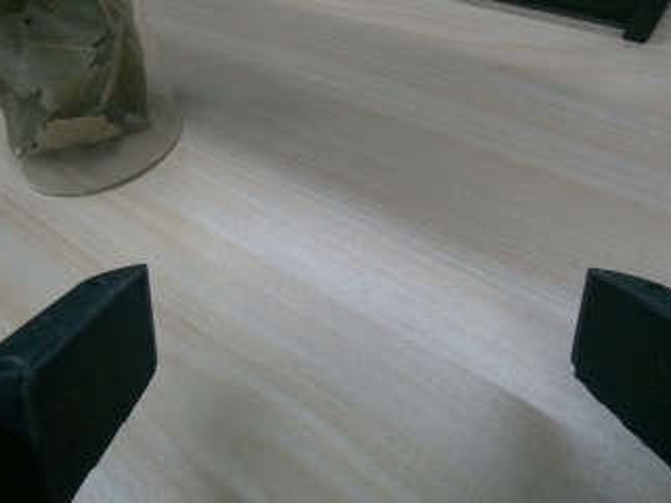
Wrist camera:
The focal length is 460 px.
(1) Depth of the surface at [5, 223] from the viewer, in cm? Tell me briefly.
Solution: The z-distance from the camera to the surface at [5, 223] is 15.2 cm.
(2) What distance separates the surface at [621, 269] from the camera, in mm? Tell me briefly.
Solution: The distance from the camera to the surface at [621, 269] is 130 mm.
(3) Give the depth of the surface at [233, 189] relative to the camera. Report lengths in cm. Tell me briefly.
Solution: The depth of the surface at [233, 189] is 15.7 cm.
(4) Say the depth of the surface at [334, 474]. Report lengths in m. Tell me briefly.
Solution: The z-distance from the camera to the surface at [334, 474] is 0.100 m.
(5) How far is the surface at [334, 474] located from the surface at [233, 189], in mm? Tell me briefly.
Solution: Straight-line distance, the surface at [334, 474] to the surface at [233, 189]: 97 mm.
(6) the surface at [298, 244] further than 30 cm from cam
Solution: No
